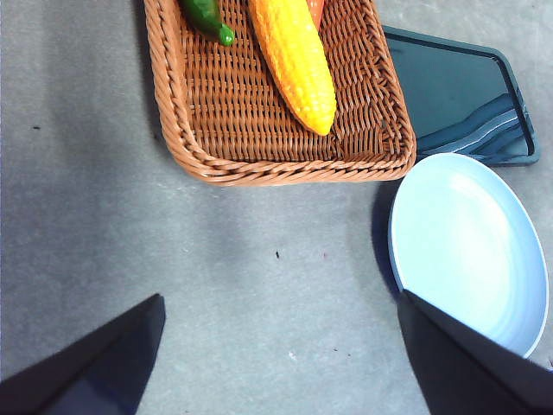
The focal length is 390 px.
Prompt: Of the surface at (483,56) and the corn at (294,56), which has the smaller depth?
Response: corn at (294,56)

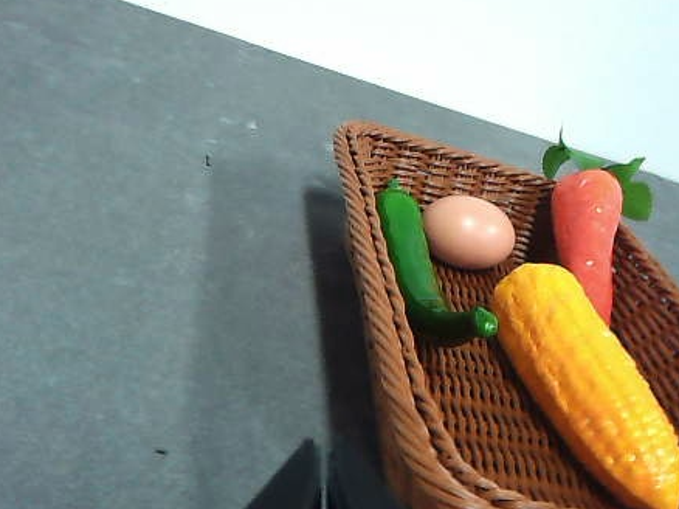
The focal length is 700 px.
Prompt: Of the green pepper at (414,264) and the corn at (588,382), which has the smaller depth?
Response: corn

